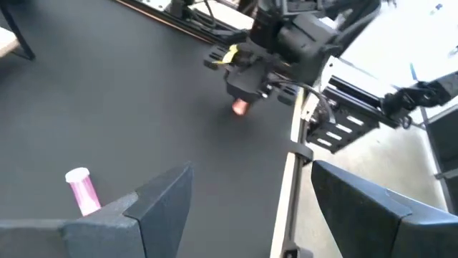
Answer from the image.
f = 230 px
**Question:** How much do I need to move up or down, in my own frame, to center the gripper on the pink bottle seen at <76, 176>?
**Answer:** Down: 10.9cm

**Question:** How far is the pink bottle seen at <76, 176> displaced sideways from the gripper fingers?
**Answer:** Left: 21.9cm

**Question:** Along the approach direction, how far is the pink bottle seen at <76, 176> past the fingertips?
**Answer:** Approx. 17.4cm

